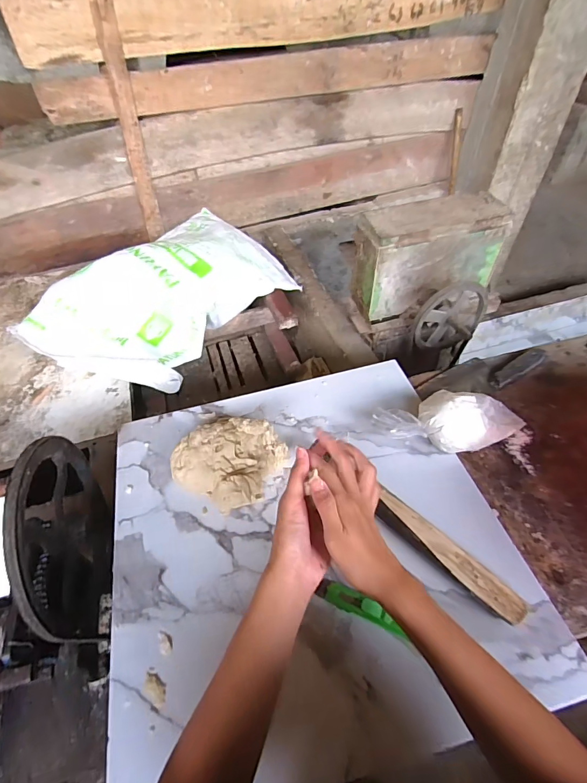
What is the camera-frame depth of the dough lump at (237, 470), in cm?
57.9
